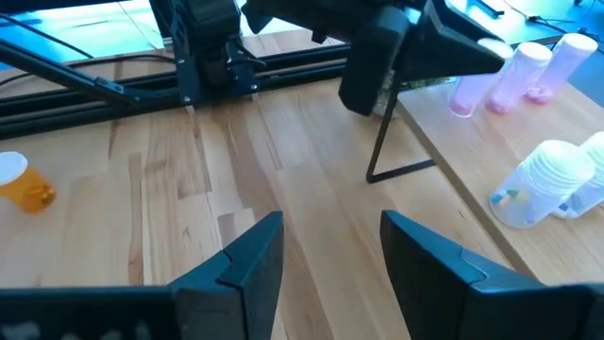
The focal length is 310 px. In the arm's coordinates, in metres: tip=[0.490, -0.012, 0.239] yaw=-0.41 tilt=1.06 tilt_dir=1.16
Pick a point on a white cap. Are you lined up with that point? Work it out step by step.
White cap: at (13, 161)
Going straight down, the gripper lands: below the picture
Error right in the picture ≈ -0.338 m
Error up in the picture ≈ 0.169 m
Picture right, in the arm's axes = (cos(yaw), sin(yaw)) = (cos(-0.41), sin(-0.41)) = (0.917, -0.399)
Picture up, in the arm's axes = (-sin(yaw), cos(yaw)) = (0.399, 0.917)
Move = error right * picture right + error up * picture up = -0.338 * (0.917, -0.399) + 0.169 * (0.399, 0.917) = (-0.243, 0.290) m
Target = tip + move = (0.490, -0.012) + (-0.243, 0.290) = (0.247, 0.278) m
Distance to move = sqrt((-0.243)^2 + 0.290^2) = 0.378 m
Lined up (within 0.02 m)? 0.378 >= 0.02, so no
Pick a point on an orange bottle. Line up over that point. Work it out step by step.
Orange bottle: at (25, 188)
Going straight down, the gripper lands: below the picture
Error right in the picture ≈ -0.334 m
Error up in the picture ≈ 0.152 m
Picture right, in the arm's axes = (cos(yaw), sin(yaw)) = (cos(-0.41), sin(-0.41)) = (0.917, -0.399)
Picture up, in the arm's axes = (-sin(yaw), cos(yaw)) = (0.399, 0.917)
Move = error right * picture right + error up * picture up = -0.334 * (0.917, -0.399) + 0.152 * (0.399, 0.917) = (-0.246, 0.273) m
Target = tip + move = (0.490, -0.012) + (-0.246, 0.273) = (0.244, 0.261) m
Distance to move = sqrt((-0.246)^2 + 0.273^2) = 0.367 m
Lined up before the move (within 0.02 m)? 0.367 >= 0.02, so no
